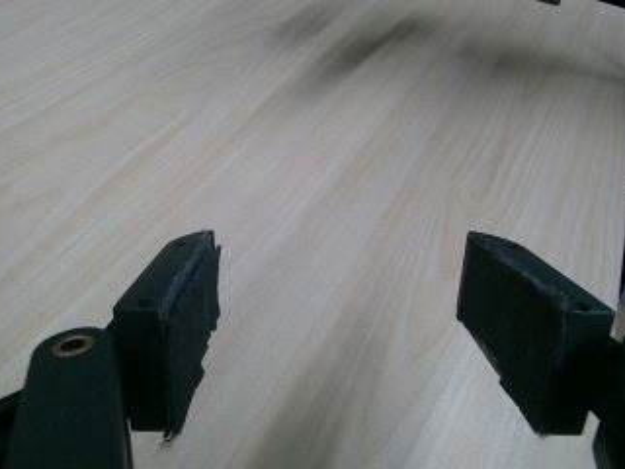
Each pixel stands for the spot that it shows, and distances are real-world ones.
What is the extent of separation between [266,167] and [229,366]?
102 millimetres

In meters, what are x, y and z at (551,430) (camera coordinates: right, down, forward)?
(0.042, 0.034, 0.074)

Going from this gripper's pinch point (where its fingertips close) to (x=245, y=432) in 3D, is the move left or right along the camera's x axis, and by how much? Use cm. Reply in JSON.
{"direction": "left", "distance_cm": 2.9}

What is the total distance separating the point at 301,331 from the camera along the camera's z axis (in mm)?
162

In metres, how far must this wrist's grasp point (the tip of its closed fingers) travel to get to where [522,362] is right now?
0.049

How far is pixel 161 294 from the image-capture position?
0.072 meters

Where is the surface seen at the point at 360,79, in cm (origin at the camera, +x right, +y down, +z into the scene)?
(3.0, -9.7, 26.6)

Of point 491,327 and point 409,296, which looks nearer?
point 491,327

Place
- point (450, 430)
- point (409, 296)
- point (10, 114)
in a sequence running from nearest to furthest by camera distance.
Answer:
point (450, 430), point (409, 296), point (10, 114)

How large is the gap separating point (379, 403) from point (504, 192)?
0.130 m

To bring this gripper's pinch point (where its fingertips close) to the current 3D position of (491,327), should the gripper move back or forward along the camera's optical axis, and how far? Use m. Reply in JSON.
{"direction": "back", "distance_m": 0.023}

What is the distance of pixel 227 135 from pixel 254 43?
9.3 cm

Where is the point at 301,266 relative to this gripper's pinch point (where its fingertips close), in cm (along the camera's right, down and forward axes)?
(-1.2, 0.6, 6.6)

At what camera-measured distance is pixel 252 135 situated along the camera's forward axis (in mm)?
226

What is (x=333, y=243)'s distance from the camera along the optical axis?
18.8 centimetres

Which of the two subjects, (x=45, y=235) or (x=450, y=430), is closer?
(x=450, y=430)

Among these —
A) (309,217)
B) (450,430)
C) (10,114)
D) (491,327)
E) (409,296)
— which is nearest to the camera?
(491,327)

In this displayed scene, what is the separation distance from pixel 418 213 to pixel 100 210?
146 millimetres

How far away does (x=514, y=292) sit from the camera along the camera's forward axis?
83 millimetres

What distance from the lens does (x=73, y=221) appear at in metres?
0.182

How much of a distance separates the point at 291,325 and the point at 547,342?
0.339 ft

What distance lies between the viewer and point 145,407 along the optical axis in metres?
0.070

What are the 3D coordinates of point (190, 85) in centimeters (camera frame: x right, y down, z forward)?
(-7.2, -8.8, 24.8)

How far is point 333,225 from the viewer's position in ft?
0.638

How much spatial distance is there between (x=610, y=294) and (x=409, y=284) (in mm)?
89

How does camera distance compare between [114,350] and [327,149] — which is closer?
[114,350]

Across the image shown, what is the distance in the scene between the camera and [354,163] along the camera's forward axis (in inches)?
8.68
